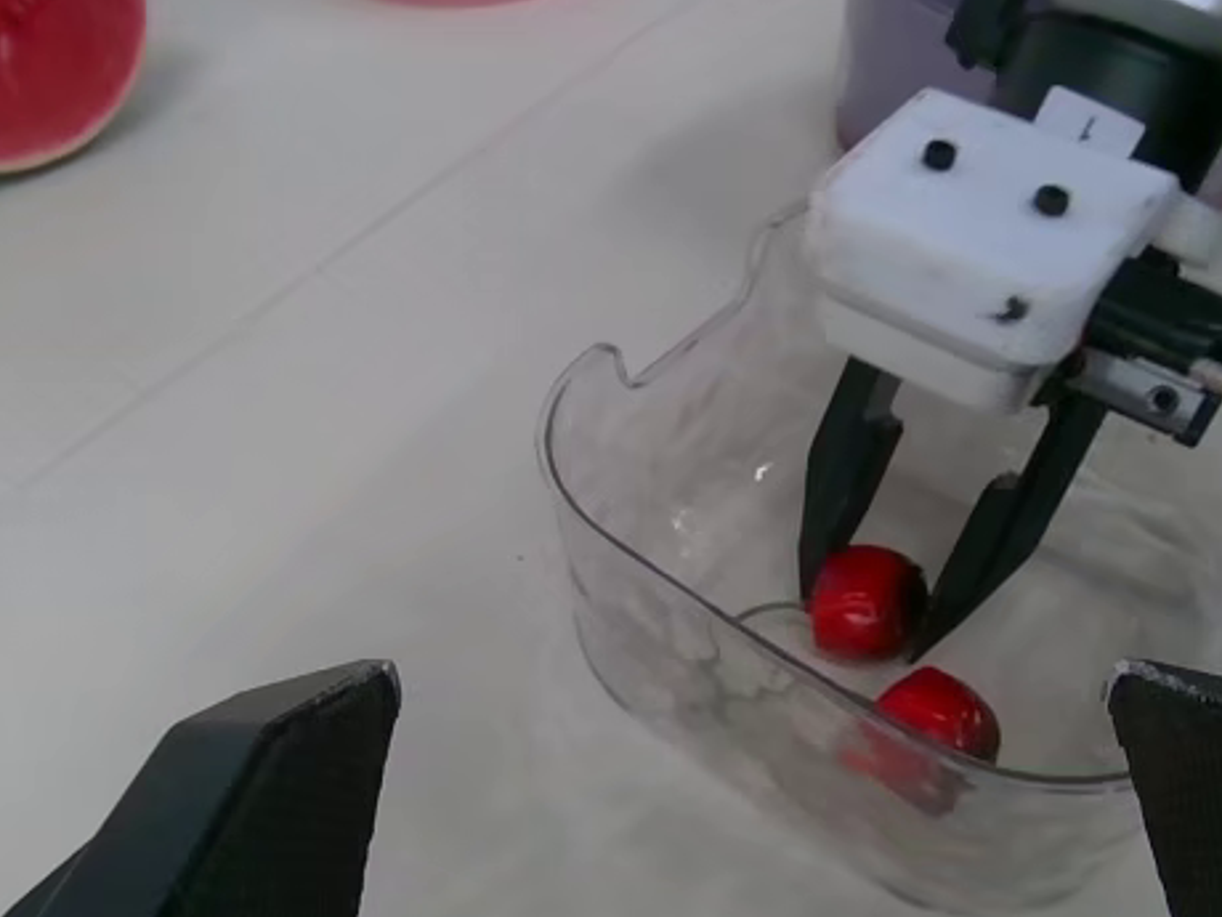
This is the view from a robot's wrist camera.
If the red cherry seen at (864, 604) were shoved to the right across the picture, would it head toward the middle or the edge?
The edge

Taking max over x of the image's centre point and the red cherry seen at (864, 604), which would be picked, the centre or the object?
The object

